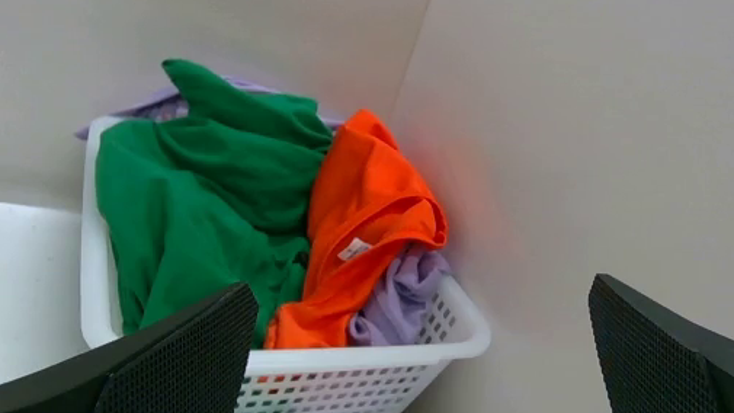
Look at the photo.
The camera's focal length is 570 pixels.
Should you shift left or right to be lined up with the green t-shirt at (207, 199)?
left
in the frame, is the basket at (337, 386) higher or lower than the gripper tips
lower
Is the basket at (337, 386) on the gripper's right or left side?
left
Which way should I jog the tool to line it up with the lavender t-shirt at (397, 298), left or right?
left
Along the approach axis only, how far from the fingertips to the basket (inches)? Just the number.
3.0
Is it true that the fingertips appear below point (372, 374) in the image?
no
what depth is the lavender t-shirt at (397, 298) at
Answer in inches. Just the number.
18.1
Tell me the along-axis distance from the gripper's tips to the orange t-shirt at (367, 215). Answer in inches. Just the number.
8.8
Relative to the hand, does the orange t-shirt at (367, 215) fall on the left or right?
left
